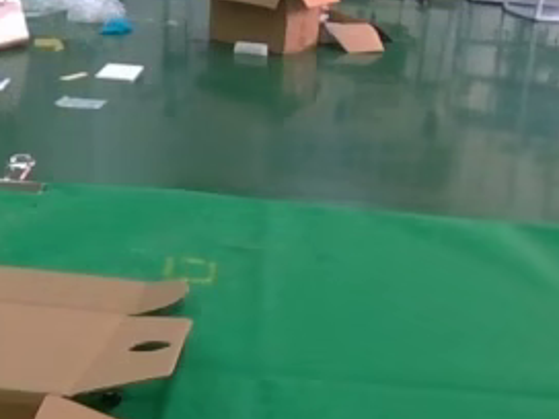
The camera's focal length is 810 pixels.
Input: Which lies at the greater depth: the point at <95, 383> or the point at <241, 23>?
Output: The point at <241, 23>
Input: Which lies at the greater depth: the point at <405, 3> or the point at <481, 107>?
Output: The point at <405, 3>
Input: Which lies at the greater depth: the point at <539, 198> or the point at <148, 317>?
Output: The point at <539, 198>
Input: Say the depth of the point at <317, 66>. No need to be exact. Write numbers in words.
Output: Three hundred seventy-three centimetres
